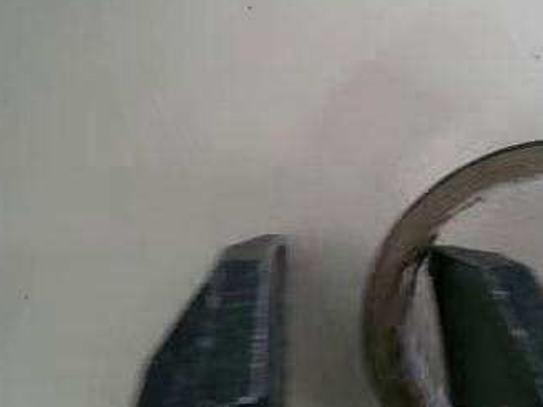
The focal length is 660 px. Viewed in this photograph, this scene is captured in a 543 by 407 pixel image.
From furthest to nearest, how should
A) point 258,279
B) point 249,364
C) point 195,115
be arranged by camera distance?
1. point 195,115
2. point 258,279
3. point 249,364

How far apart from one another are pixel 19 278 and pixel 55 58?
0.124ft

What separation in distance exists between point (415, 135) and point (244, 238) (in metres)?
0.036

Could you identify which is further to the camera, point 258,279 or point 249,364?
point 258,279

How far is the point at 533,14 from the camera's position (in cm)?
13.0

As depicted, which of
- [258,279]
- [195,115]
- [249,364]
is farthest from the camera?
[195,115]

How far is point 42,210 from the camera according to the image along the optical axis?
0.109 meters

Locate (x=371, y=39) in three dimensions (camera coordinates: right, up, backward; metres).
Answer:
(0.019, 0.031, -0.124)

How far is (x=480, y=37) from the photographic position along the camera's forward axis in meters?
0.126

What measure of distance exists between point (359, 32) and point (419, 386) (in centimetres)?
6.6

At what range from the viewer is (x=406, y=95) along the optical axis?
12.0cm

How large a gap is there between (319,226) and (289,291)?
0.012m

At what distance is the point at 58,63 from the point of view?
0.378ft

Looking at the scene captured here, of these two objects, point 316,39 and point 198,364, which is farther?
point 316,39

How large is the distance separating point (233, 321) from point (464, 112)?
6.3 centimetres

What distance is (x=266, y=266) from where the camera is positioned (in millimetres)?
98

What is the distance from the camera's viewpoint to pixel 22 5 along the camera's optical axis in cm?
11.7

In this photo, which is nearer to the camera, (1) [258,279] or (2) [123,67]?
(1) [258,279]

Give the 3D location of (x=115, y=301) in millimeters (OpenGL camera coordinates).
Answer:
(-25, -16, -105)

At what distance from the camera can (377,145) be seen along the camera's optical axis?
11.6 cm

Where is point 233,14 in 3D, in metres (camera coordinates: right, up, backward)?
(-0.007, 0.035, -0.123)

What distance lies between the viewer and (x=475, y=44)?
12.6 centimetres

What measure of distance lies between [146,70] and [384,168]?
0.045m
